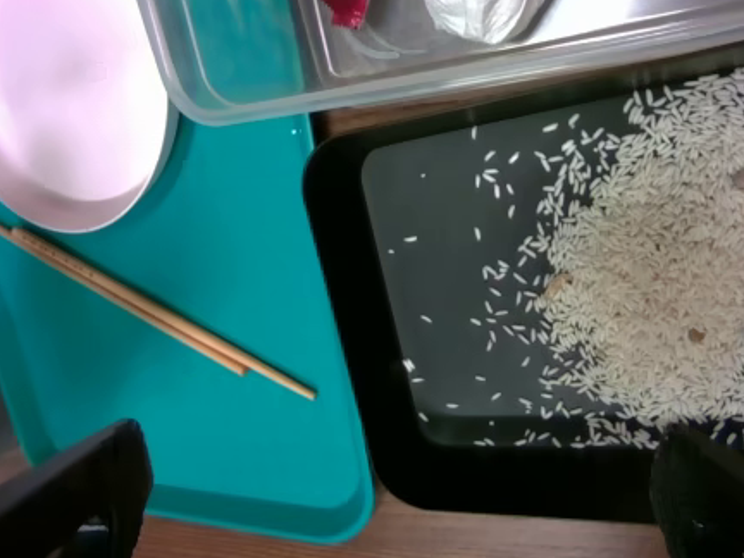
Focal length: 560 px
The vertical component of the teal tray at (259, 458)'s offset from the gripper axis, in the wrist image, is 20.4 cm down.
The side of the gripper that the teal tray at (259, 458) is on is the left.
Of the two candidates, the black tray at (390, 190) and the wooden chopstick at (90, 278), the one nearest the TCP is the black tray.
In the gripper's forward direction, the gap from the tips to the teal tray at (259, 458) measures 20.0 cm.
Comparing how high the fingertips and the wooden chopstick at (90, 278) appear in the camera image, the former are lower.
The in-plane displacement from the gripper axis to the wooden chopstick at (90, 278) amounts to 20.3 cm left and 9.8 cm down.
